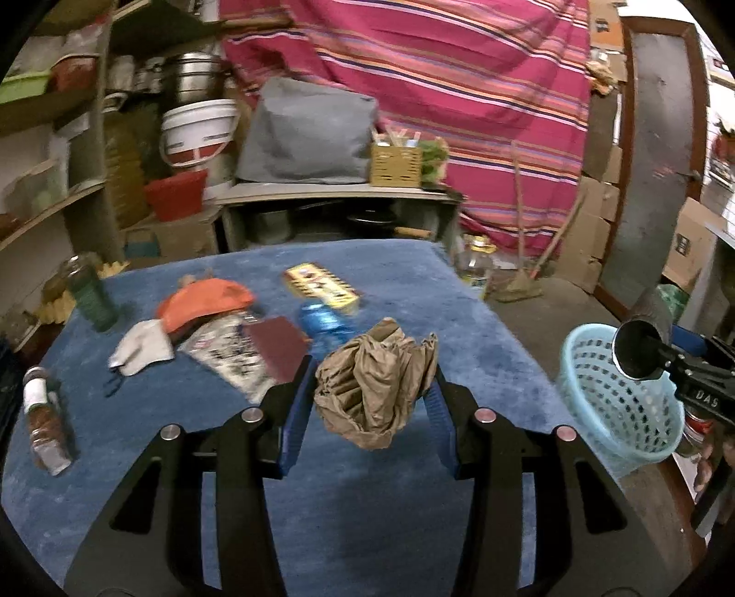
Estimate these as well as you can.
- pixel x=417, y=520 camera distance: 15 centimeters
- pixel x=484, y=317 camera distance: 35 centimeters
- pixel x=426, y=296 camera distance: 39 centimeters
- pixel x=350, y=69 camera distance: 87 centimeters
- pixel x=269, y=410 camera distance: 8 centimeters
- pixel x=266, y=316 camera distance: 35 centimeters
